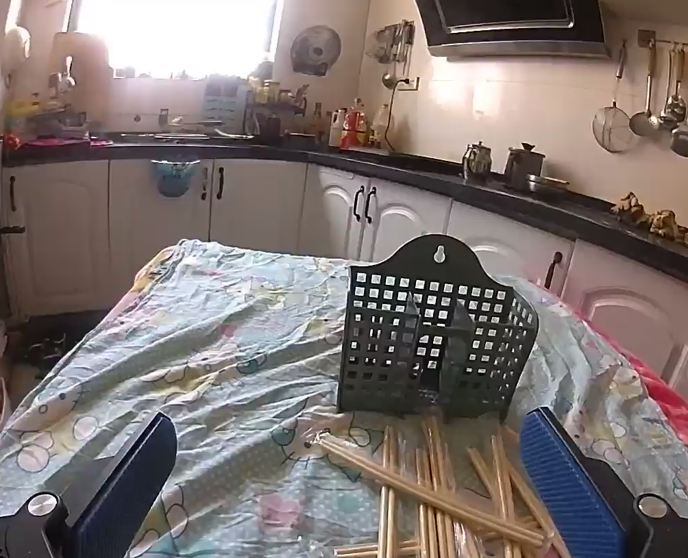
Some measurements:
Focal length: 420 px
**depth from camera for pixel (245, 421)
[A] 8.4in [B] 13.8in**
[B] 13.8in

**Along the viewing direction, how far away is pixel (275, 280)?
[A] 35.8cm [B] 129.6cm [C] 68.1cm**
[C] 68.1cm

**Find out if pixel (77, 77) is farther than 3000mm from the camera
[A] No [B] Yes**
[A] No

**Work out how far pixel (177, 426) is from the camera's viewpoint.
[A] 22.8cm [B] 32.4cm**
[B] 32.4cm

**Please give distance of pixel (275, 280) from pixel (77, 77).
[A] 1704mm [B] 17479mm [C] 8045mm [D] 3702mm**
[A] 1704mm

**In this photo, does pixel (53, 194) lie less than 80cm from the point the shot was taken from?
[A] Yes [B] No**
[B] No

